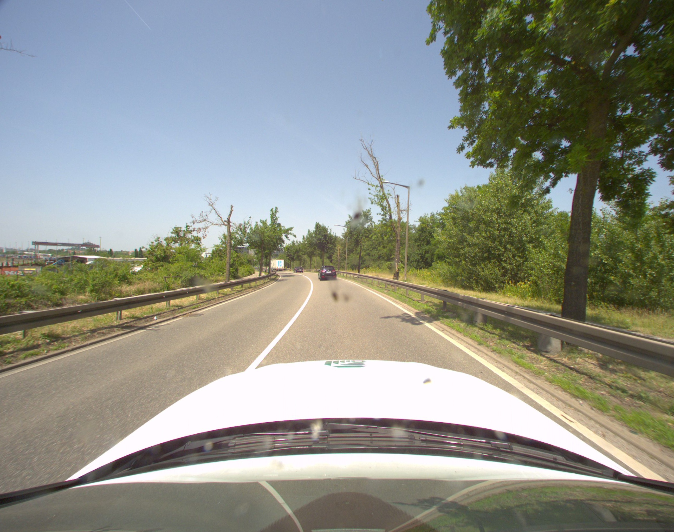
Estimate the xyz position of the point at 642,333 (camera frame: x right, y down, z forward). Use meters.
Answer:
(6.78, 1.53, 5.69)

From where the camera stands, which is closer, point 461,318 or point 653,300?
point 461,318

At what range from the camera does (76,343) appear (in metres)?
5.08

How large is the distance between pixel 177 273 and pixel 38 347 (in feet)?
47.8

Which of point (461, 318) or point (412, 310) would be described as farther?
point (412, 310)

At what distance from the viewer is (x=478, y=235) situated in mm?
15684

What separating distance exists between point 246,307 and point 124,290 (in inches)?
254

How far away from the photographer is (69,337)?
17.0 feet

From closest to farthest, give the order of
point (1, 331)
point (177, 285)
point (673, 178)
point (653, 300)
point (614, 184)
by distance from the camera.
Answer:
point (1, 331), point (614, 184), point (653, 300), point (673, 178), point (177, 285)

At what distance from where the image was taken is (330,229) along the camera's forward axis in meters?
51.4

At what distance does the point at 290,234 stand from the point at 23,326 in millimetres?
33292

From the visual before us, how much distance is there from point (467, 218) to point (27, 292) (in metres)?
19.8

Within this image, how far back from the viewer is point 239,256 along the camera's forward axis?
125ft

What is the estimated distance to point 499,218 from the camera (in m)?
13.7

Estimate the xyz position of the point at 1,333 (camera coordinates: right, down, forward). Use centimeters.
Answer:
(-561, 112, 416)

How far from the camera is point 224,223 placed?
1546cm

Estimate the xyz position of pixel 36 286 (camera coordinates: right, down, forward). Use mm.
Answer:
(-9992, 695, 8246)

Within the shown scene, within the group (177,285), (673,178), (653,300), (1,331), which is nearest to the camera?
(1,331)

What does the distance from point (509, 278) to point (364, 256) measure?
4418 centimetres

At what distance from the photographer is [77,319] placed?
5.36 metres

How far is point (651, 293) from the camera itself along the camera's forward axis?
27.7 ft

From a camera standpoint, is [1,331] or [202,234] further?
[202,234]

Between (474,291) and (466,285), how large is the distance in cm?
199
